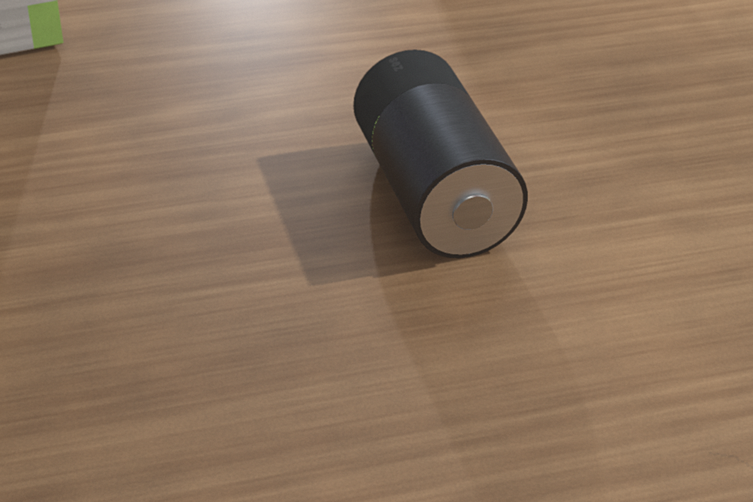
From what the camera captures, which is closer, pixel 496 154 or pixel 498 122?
pixel 496 154

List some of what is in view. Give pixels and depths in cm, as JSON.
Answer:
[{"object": "battery", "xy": [439, 154], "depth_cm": 41.7}]

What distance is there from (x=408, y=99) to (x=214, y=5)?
0.442 ft

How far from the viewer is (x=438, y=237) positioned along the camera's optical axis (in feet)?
1.391

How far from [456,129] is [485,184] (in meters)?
0.018

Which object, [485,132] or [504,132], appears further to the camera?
[504,132]

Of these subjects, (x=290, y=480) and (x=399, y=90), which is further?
(x=399, y=90)

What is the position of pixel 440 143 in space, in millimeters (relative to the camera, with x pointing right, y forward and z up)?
(17, 420, 29)

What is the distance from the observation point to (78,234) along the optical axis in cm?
44.1

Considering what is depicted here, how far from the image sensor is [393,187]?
1.428 ft

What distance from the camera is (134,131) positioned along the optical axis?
1.585 feet

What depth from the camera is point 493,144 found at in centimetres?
42.3

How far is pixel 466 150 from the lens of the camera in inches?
16.36

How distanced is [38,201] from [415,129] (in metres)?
0.114

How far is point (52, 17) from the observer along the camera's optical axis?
515mm

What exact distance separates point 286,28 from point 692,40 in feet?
0.458

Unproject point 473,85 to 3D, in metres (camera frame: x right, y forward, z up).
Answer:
(0.032, 0.505, 0.054)

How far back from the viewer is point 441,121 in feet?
1.402
